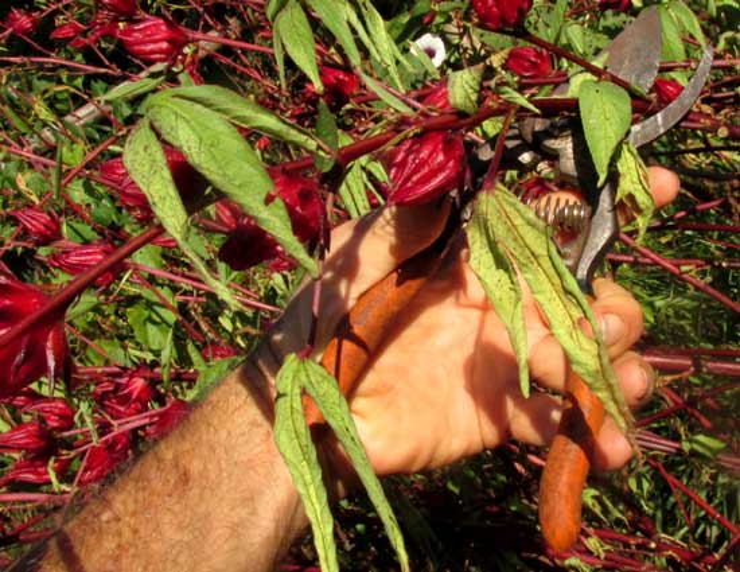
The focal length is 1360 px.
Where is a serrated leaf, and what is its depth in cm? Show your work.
Location: (555, 292)
Edges: (495, 190), (630, 424)
Size in pixels = sqrt((630 - 495)^2 + (424 - 190)^2) = 270 px
Real size ≈ 8.6 cm
Depth = focal length * real size / size in pixels = 1360 * 8.6 / 270 = 43.3 cm
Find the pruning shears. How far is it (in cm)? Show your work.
Location: (576, 253)
Edges: (544, 532), (653, 7)
Size in pixels = sqrt((653 - 544)^2 + (532 - 7)^2) = 536 px
Real size ≈ 20.5 cm
Depth = focal length * real size / size in pixels = 1360 * 20.5 / 536 = 52.0 cm
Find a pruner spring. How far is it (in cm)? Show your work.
Location: (564, 224)
Edges: (548, 195), (580, 256)
Size in pixels = sqrt((580 - 548)^2 + (256 - 195)^2) = 69 px
Real size ≈ 2.6 cm
Depth = focal length * real size / size in pixels = 1360 * 2.6 / 69 = 51.2 cm
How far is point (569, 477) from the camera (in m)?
0.508
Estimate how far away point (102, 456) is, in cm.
70.2
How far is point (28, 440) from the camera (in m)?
0.704
